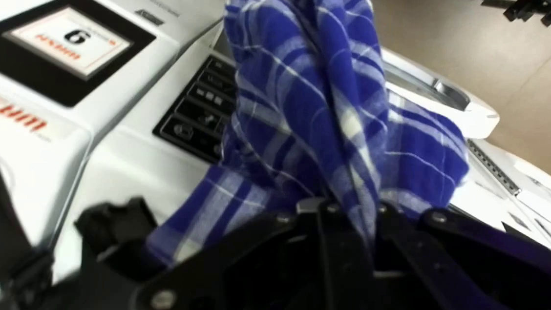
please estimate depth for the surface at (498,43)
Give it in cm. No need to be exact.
131 centimetres

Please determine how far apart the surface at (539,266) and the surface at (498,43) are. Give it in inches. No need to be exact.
58 inches

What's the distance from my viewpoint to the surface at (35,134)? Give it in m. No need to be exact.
0.28 metres

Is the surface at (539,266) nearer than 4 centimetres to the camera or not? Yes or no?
no

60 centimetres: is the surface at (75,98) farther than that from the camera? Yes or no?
no

